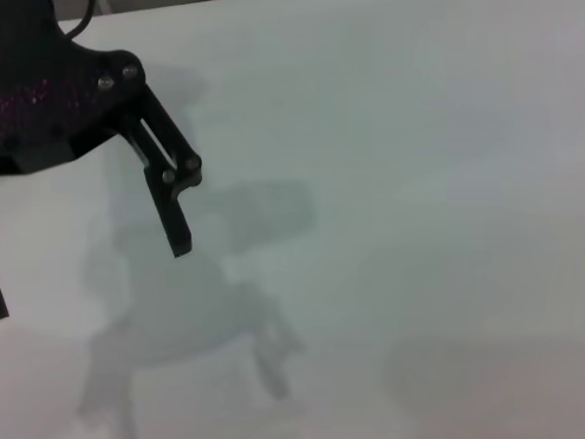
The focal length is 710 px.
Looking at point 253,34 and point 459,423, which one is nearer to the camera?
point 459,423

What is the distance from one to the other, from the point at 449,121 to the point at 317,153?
0.100 m

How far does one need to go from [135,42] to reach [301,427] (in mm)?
392

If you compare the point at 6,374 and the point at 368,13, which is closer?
the point at 6,374

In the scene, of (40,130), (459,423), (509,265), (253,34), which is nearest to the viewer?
(40,130)

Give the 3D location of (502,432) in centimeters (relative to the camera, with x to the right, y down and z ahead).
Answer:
(9.8, 9.9, 33.1)

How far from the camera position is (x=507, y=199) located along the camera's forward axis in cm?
44.9

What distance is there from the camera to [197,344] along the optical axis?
1.229 feet

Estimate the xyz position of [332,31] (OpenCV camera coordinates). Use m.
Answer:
(0.034, -0.159, 0.611)

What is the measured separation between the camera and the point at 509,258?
41.2 cm

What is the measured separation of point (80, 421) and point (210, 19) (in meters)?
0.397

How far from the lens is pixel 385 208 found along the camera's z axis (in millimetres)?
446

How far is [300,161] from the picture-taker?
0.484 metres

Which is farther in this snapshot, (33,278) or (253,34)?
(253,34)

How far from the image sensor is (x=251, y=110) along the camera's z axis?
52.9 centimetres

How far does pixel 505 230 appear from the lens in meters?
0.429

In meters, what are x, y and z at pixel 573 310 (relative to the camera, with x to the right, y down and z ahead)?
(0.150, 0.049, 0.382)

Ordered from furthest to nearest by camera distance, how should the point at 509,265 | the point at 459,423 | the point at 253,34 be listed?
1. the point at 253,34
2. the point at 509,265
3. the point at 459,423

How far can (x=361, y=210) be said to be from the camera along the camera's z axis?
1.465ft

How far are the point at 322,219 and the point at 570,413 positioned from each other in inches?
7.05

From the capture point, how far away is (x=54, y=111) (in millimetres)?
239

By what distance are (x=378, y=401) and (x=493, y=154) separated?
0.212 metres

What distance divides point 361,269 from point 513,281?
8.5cm
